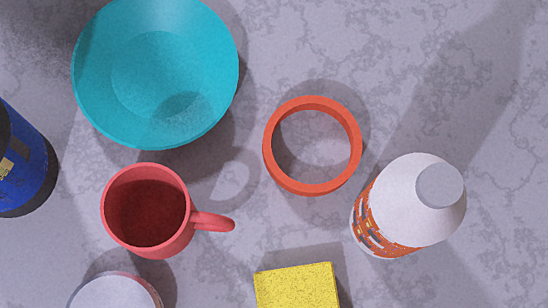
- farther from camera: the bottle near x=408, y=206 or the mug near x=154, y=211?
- That's the mug.
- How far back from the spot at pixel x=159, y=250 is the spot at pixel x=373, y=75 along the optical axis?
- 124 mm behind.
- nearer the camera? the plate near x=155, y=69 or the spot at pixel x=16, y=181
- The spot at pixel x=16, y=181, it seems.
